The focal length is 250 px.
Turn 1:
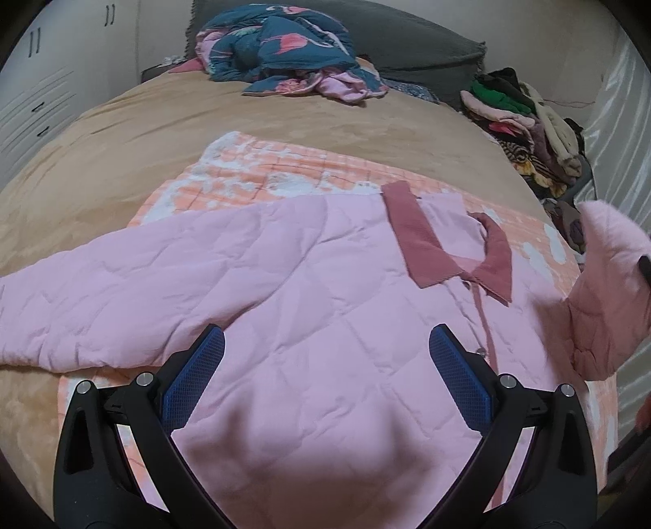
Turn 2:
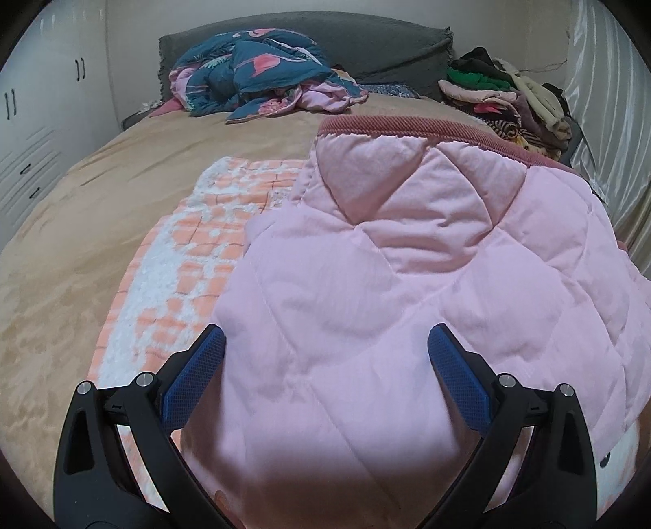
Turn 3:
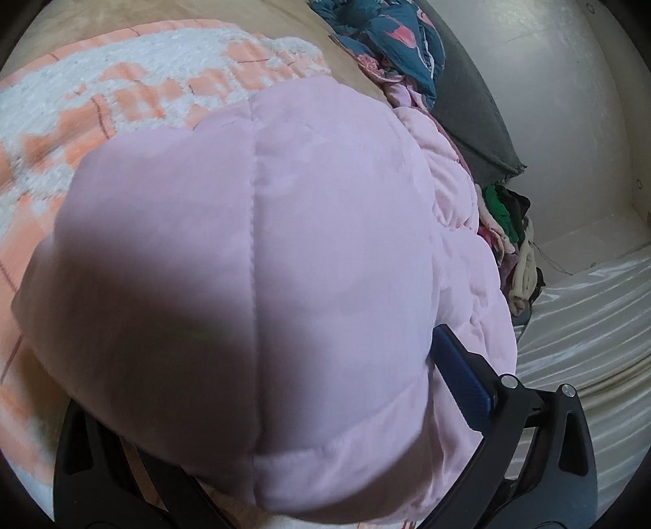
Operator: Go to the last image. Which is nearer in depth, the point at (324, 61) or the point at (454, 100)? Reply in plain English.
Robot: the point at (324, 61)
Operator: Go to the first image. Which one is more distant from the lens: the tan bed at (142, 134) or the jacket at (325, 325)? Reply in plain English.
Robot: The tan bed is farther.
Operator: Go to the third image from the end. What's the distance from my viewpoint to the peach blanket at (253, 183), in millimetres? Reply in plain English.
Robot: Its depth is about 353 mm.
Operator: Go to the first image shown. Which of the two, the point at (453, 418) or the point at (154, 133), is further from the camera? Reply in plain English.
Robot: It's the point at (154, 133).
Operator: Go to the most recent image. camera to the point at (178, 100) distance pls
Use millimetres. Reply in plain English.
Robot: Approximately 118 mm.
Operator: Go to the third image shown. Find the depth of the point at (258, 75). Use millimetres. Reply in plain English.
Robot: The camera is 189 mm from the point at (258, 75).
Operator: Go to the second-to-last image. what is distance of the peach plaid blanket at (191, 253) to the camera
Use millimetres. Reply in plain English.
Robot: 265 mm or so.
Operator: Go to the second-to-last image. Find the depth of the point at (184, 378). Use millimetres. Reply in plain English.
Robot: The point at (184, 378) sits about 70 mm away.
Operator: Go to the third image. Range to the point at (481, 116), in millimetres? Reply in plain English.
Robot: Estimated at 1302 mm.
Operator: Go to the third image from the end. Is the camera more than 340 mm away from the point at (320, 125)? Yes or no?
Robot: Yes.
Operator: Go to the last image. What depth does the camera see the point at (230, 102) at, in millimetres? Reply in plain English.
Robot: Looks like 155 mm.
